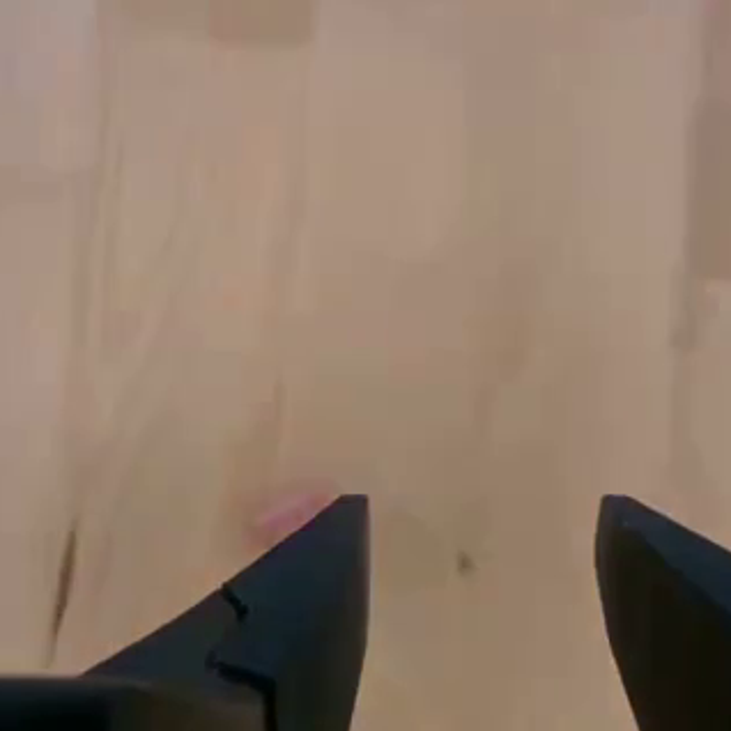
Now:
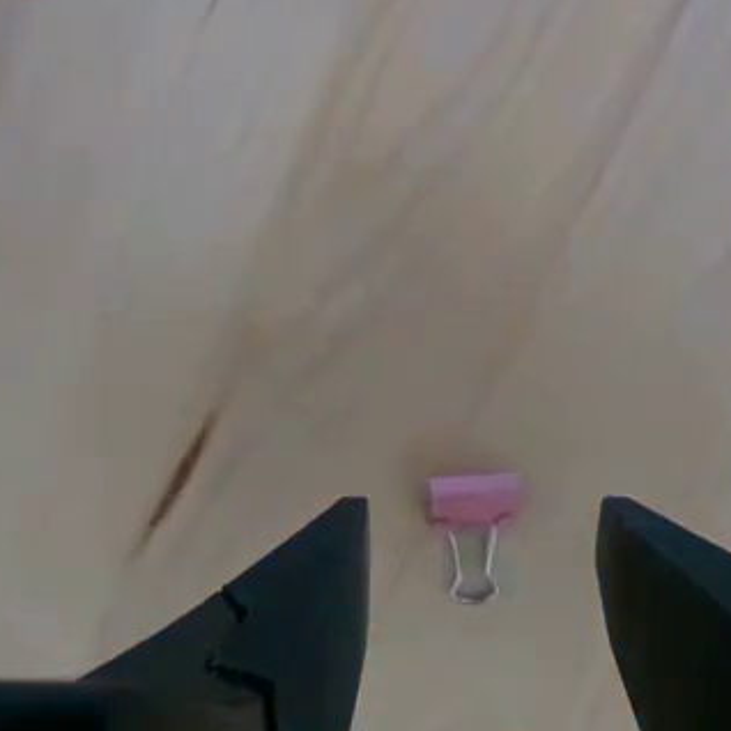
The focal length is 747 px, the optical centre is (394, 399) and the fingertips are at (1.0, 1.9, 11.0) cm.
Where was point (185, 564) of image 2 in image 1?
[98, 638]
